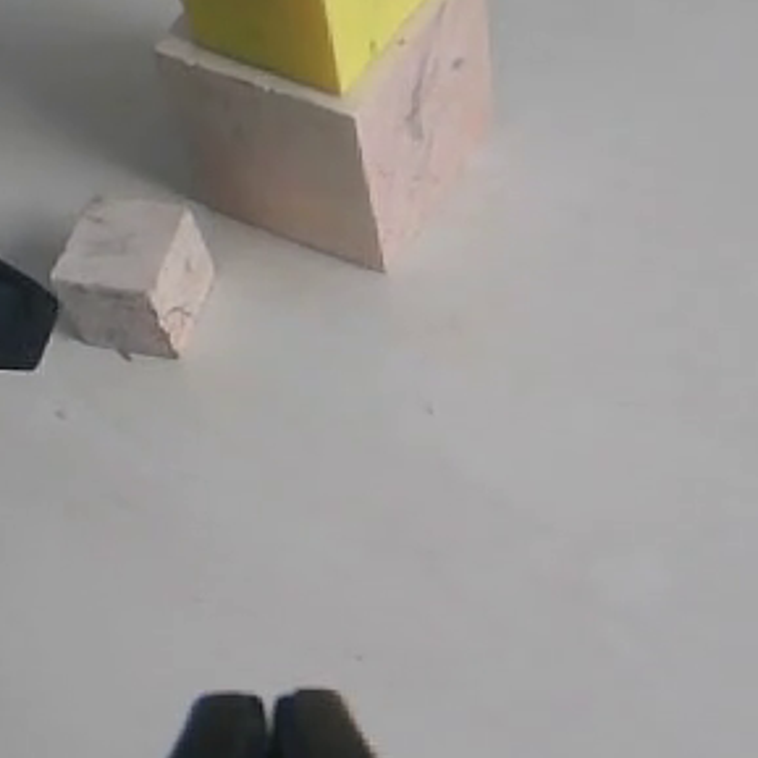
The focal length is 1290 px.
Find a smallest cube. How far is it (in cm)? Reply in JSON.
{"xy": [137, 271], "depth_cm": 43.4}
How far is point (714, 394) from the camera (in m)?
0.406
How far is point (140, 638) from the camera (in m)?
0.404
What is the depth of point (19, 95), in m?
0.551
